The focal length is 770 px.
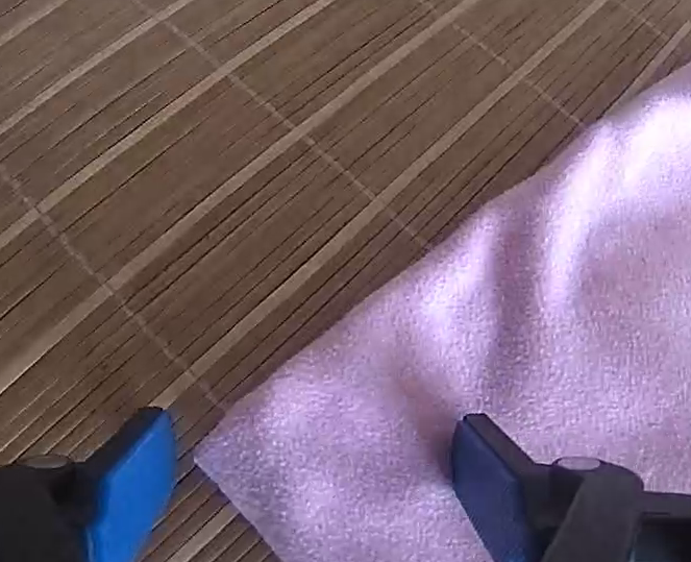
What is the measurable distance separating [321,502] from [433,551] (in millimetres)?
25

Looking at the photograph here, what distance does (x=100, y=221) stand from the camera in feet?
0.603

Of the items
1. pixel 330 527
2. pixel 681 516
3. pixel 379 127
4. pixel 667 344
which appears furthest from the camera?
pixel 379 127

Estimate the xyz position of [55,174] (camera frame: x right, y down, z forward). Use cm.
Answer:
(-7.3, -2.7, 18.8)

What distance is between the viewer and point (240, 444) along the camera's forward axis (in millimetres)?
157

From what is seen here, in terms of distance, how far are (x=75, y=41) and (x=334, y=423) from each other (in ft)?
0.429

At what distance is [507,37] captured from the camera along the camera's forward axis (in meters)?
0.227

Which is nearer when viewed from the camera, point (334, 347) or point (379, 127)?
point (334, 347)

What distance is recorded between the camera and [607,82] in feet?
0.738

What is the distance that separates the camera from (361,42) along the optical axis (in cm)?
21.7

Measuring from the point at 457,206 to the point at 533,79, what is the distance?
0.055 m

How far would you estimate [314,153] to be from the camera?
0.647ft

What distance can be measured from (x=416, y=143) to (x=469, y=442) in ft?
0.313

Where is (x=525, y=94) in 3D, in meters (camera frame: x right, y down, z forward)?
(0.052, -0.053, 0.217)

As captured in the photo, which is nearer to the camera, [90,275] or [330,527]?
[330,527]

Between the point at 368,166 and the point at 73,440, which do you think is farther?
the point at 368,166

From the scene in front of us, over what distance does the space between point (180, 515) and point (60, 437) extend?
0.105ft

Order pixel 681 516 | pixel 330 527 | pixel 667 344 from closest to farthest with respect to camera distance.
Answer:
pixel 681 516
pixel 330 527
pixel 667 344

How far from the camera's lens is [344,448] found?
158mm

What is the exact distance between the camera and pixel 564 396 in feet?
0.548

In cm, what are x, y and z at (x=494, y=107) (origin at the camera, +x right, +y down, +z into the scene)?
(4.2, -4.8, 21.3)

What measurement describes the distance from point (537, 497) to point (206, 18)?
0.169 metres

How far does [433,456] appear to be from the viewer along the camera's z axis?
0.158m
